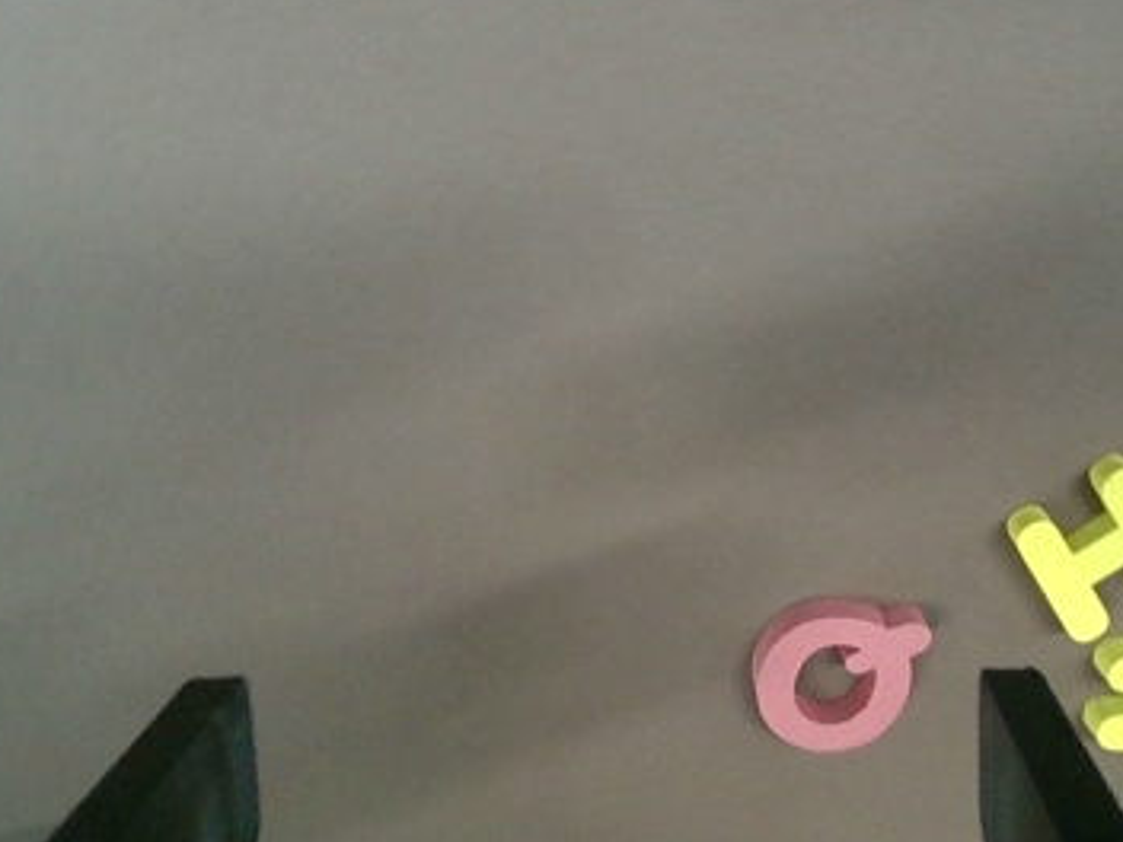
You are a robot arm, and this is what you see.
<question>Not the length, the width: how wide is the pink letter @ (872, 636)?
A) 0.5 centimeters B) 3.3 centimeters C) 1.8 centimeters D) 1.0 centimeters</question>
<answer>B</answer>
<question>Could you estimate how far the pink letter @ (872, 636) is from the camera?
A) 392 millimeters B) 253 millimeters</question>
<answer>B</answer>
